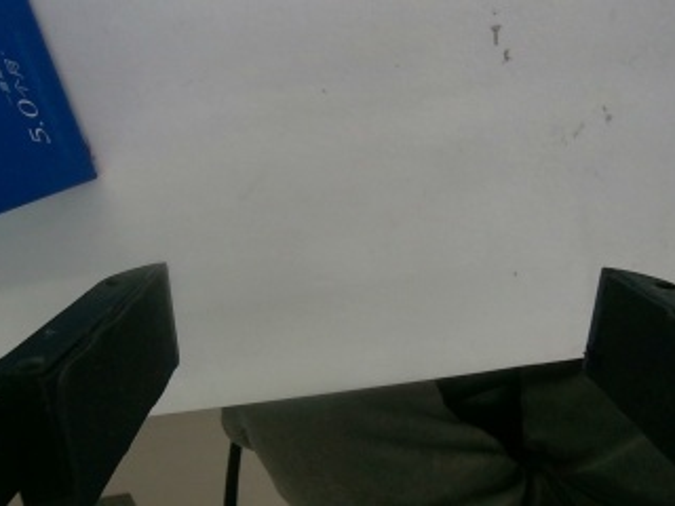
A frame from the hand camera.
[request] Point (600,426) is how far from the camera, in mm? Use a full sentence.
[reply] Point (600,426) appears at a camera distance of 369 millimetres.
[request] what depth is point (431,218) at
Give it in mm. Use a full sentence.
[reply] Point (431,218) appears at a camera distance of 213 millimetres.
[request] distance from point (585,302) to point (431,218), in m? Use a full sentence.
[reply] The 3D distance between point (585,302) and point (431,218) comes to 0.090 metres.
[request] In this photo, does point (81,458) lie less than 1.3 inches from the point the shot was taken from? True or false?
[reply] False.
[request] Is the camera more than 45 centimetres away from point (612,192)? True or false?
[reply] False.
